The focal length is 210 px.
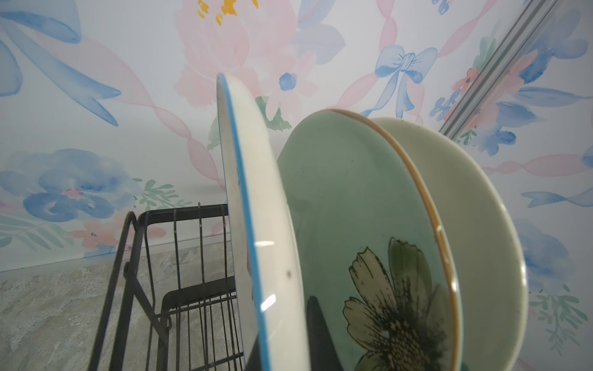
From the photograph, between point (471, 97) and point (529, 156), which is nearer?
point (529, 156)

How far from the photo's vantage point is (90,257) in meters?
0.396

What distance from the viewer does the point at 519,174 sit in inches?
18.02

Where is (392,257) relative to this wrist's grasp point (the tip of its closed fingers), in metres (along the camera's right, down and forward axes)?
(0.051, -0.020, 0.009)

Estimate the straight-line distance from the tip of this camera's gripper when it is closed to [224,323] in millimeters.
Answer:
323

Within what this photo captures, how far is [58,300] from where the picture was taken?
341 mm

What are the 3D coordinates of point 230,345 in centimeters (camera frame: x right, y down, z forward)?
(-9.8, 23.4, 33.5)

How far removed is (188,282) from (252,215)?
41.7 cm

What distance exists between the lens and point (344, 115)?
4.54 inches

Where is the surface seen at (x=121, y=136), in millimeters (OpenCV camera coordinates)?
(-250, -74, 304)

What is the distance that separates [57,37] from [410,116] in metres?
0.605

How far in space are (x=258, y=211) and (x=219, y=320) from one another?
367mm

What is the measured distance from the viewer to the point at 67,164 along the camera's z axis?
0.301 metres

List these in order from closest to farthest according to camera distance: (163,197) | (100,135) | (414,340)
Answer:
(414,340) → (100,135) → (163,197)

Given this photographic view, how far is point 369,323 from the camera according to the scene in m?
0.122

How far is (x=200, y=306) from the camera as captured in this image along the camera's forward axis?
13.89 inches

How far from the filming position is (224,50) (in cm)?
28.5

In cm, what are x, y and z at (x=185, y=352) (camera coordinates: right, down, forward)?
(-16.2, 23.0, 31.5)

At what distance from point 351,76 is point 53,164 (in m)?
0.482

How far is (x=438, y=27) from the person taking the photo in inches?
14.80

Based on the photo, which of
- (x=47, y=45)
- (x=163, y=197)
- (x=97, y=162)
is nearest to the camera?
(x=47, y=45)

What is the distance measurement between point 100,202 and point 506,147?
2.734 feet

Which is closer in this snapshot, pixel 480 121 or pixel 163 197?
pixel 163 197

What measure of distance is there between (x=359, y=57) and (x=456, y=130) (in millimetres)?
367

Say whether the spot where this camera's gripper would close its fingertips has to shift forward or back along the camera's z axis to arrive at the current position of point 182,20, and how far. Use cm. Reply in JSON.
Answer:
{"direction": "forward", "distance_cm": 15.6}

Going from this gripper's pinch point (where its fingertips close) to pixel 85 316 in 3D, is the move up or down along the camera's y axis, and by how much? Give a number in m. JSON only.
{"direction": "down", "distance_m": 0.139}

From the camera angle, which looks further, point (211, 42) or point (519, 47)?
point (519, 47)
